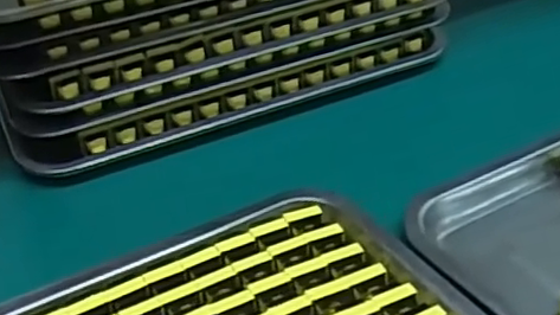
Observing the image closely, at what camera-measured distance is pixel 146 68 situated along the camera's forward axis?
1.826 ft

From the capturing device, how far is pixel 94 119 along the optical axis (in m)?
0.561

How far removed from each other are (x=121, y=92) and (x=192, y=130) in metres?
0.067

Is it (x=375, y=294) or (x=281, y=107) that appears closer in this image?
(x=375, y=294)

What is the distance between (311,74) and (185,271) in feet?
0.836

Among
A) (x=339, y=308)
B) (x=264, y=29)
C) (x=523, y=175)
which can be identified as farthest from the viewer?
(x=264, y=29)

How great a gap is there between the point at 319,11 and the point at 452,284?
26.4cm

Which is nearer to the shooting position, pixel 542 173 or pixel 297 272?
pixel 297 272

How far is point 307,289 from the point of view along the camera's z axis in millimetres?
428

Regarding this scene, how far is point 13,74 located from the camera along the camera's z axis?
1.736 ft

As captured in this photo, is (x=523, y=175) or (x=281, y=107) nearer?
(x=523, y=175)

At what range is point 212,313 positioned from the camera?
0.416 meters

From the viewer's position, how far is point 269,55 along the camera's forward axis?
2.013ft

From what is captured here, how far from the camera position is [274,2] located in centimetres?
58.8

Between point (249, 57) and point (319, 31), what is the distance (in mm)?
62

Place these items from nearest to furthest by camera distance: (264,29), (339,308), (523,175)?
(339,308), (523,175), (264,29)

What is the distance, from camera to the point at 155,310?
0.416m

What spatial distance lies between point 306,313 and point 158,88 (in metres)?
0.242

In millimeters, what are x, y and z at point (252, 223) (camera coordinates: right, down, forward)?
(-18, 42, 471)

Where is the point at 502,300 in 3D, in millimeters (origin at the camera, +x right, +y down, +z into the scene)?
(118, 77, 423)

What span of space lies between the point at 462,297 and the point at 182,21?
290 millimetres

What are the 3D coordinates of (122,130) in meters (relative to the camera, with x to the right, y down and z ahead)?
(-0.126, -0.021, 0.570)

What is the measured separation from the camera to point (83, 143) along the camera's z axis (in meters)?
0.558
